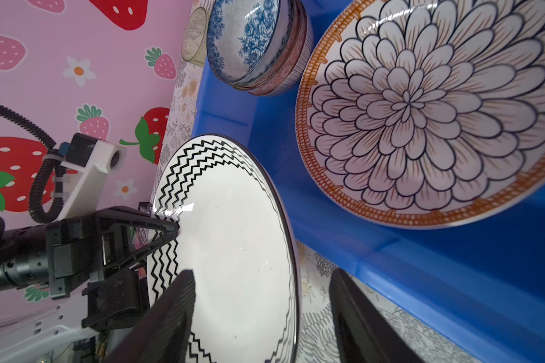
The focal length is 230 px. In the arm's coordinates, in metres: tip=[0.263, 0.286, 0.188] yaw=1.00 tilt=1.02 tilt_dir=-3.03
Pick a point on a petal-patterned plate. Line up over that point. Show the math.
Petal-patterned plate: at (435, 95)
Going straight down, the gripper lands at: (346, 259)
Gap right in the image ≈ 0.053 m
Gap up in the image ≈ 0.115 m
Image right, in the arm's axes = (cos(yaw), sin(yaw)) = (cos(1.00), sin(1.00)) = (0.540, 0.841)
Image up, in the arm's axes = (-sin(yaw), cos(yaw)) = (-0.841, 0.540)
Move = gap right × image right + gap up × image up = 0.053 × (0.540, 0.841) + 0.115 × (-0.841, 0.540) = (-0.068, 0.107) m
Goal = tip + move = (0.263, 0.286) + (-0.068, 0.107) = (0.195, 0.393) m
Length of the move = √((-0.068)² + 0.107²) = 0.127 m
Lined up before the move (within 0.02 m)? 0.127 ≥ 0.02, so no
